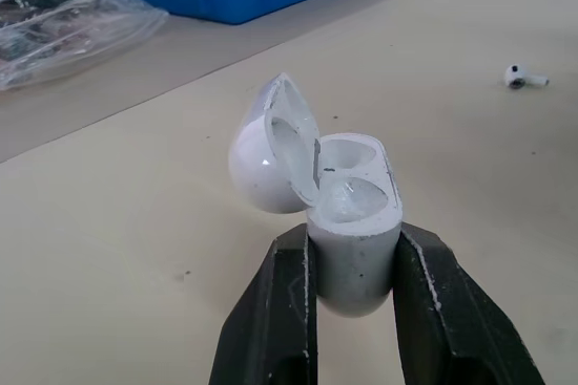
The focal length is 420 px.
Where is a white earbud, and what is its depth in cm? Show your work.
Location: (518, 79)
Endpoints: (504, 77), (545, 77)
Size in pixels = 545 - 504 = 41 px
Real size ~ 2.9 cm
Depth = focal length * real size / size in pixels = 420 * 2.9 / 41 = 29.7 cm
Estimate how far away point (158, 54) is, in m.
0.348
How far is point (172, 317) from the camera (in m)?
0.136
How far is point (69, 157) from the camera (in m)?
0.215
